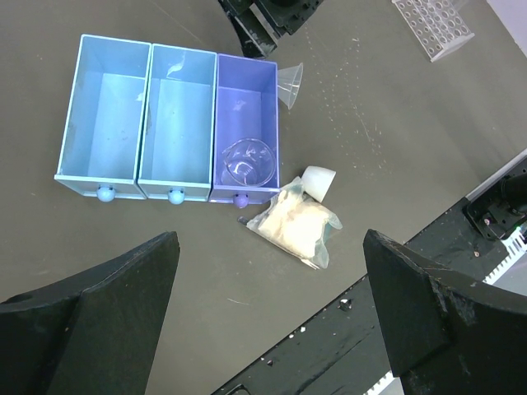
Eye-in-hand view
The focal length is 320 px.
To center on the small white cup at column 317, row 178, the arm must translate right.
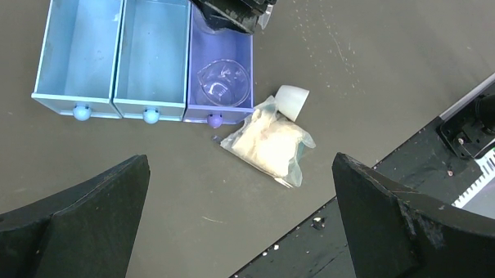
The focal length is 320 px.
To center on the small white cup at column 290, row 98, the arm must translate right.
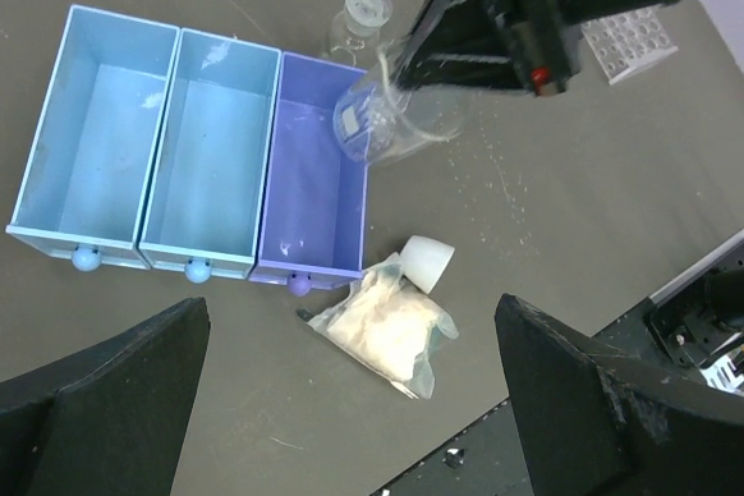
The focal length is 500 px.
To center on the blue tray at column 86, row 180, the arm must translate left.
